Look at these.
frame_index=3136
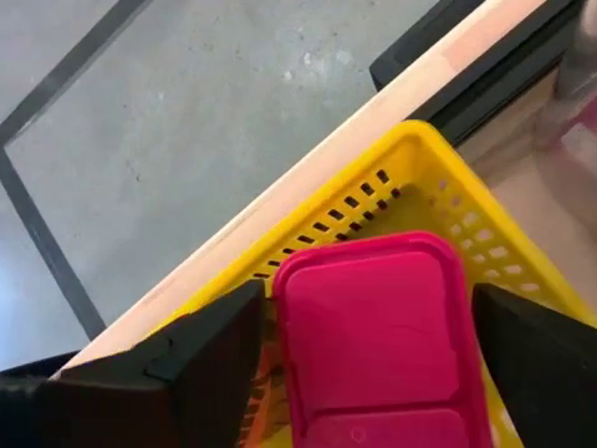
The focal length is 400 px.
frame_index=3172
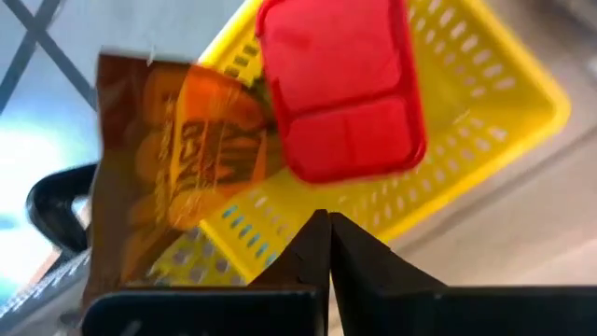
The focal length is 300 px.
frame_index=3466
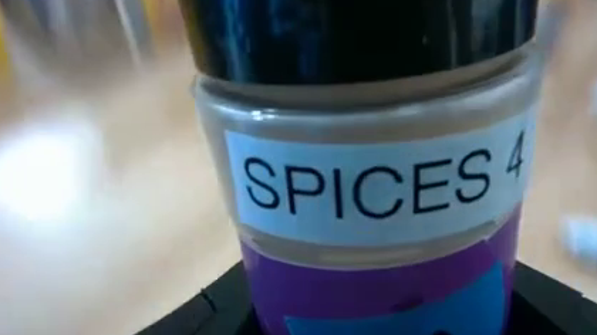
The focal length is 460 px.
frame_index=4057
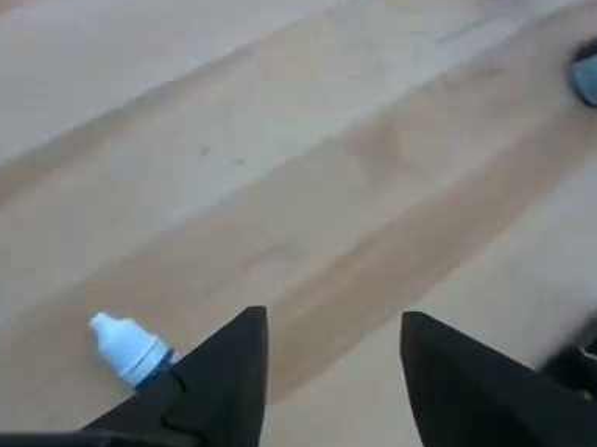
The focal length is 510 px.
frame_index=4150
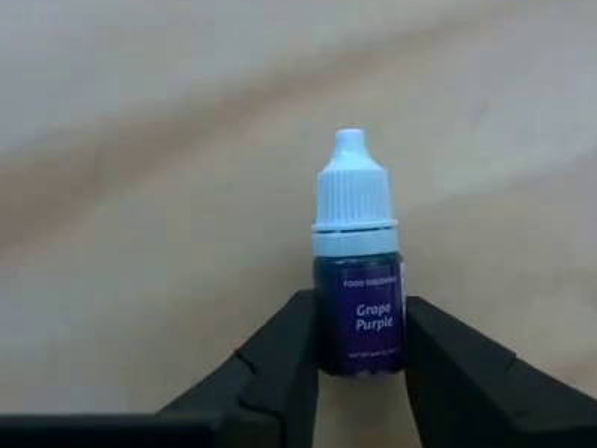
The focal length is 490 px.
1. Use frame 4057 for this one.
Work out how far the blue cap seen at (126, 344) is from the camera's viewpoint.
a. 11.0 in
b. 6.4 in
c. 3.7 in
b.
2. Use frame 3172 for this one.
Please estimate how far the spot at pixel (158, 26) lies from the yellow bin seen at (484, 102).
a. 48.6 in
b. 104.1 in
a.
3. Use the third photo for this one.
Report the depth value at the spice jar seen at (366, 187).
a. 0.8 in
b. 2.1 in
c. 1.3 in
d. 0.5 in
b.
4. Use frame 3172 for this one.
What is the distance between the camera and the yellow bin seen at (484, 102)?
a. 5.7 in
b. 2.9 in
a.
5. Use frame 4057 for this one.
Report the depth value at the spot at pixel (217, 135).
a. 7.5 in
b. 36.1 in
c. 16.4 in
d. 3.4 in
a.
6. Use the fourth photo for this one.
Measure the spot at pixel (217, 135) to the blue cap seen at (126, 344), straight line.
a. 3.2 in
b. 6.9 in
a.
